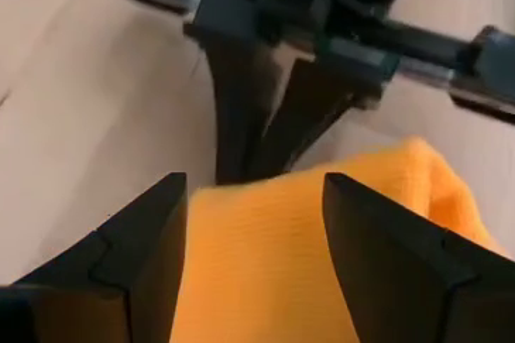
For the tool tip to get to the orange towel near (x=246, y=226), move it 0.2 cm left, 3.2 cm down and 3.2 cm forward.
